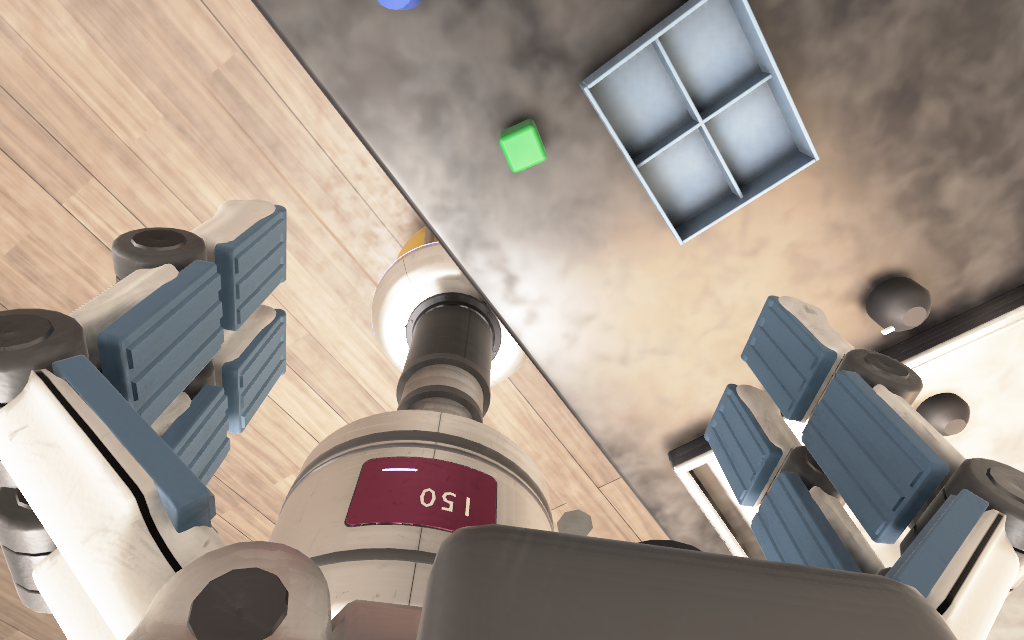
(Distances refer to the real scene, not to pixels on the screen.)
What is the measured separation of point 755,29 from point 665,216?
0.464 feet

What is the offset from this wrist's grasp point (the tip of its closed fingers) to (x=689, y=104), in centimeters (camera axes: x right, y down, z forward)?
(13.1, -16.5, 27.2)

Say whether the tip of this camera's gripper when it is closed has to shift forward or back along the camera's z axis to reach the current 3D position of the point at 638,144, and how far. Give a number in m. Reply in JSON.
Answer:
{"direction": "forward", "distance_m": 0.304}

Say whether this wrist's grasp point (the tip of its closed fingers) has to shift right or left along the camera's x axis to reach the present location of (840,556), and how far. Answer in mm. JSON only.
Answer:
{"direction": "right", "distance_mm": 61}

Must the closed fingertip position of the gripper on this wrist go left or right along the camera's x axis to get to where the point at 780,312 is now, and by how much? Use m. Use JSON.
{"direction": "right", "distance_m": 0.064}

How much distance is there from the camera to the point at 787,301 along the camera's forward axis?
139mm

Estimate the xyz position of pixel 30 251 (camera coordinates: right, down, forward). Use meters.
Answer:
(-1.283, -0.182, 1.501)

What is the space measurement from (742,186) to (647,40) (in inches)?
5.91

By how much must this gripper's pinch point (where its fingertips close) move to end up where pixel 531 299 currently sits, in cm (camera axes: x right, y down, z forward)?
(1.6, -2.2, 37.6)

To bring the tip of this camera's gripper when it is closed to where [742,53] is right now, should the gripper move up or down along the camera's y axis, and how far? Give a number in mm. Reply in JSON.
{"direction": "up", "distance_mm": 203}

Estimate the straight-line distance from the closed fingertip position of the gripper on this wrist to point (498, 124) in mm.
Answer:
340

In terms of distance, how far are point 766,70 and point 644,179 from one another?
11.6 cm

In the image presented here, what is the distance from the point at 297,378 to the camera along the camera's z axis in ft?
5.583

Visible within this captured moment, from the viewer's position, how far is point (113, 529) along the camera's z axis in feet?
0.189

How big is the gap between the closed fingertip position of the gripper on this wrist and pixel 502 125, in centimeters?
34.0

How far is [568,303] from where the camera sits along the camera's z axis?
20.77 inches

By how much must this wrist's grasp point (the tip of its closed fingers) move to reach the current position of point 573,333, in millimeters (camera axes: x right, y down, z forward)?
(58, 10, 393)

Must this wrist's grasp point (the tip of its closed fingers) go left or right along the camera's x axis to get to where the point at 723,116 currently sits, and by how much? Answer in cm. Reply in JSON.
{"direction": "right", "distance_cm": 16.5}

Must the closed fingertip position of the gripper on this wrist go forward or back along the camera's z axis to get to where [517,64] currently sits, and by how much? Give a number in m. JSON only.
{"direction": "forward", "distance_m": 0.279}

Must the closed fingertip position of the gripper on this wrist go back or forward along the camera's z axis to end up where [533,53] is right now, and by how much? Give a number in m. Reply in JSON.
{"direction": "forward", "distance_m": 0.276}
